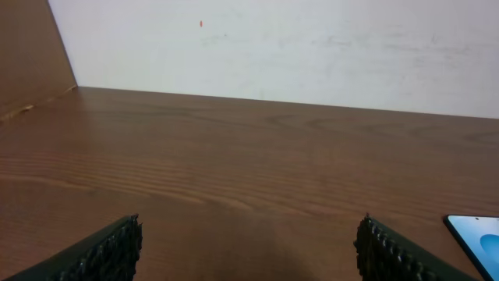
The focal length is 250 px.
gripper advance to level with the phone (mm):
147
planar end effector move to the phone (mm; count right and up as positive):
+259, -149
